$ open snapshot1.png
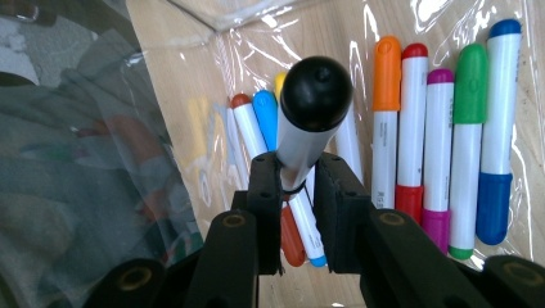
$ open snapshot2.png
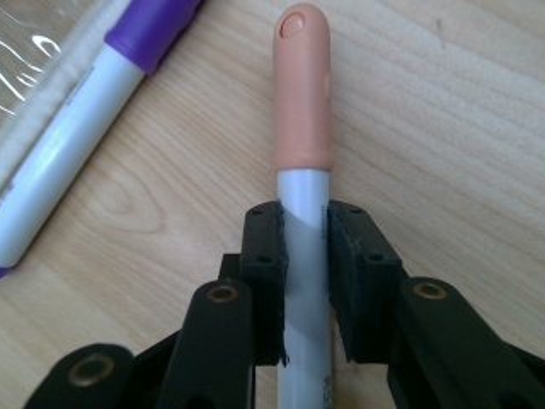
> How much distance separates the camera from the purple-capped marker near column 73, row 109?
12.2cm
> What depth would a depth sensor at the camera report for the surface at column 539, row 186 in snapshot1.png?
17.5cm
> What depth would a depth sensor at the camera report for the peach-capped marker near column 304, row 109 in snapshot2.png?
8.6cm
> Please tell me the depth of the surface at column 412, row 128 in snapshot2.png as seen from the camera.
11.4cm
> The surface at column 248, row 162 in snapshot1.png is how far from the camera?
21.7cm
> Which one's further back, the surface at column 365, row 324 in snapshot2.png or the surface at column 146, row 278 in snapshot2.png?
the surface at column 146, row 278 in snapshot2.png
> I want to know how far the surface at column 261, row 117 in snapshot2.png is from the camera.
12.2cm
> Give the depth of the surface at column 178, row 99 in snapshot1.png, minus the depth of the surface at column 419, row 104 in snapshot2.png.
11.2cm
